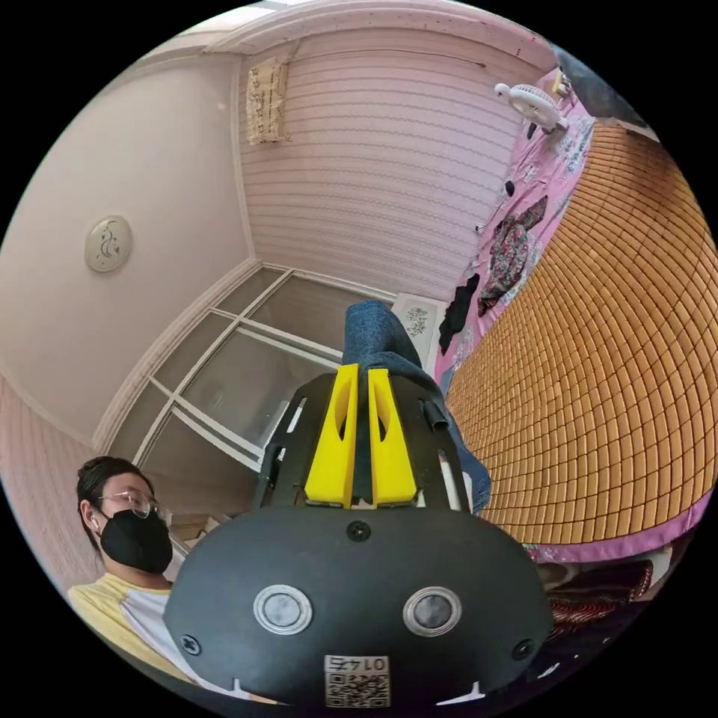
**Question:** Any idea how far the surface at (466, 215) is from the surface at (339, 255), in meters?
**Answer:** 1.49 metres

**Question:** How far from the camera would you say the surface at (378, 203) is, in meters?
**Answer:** 1.69 metres

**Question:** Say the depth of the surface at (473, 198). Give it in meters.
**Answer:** 1.32 metres

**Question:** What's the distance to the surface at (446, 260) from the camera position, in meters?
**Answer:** 1.90 metres

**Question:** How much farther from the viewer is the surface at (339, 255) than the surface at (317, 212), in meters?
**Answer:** 0.36 metres

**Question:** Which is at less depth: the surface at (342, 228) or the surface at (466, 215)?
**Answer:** the surface at (466, 215)

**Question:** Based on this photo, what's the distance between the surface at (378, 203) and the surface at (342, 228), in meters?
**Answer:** 0.53 metres

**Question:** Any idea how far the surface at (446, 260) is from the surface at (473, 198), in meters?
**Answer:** 0.70 metres

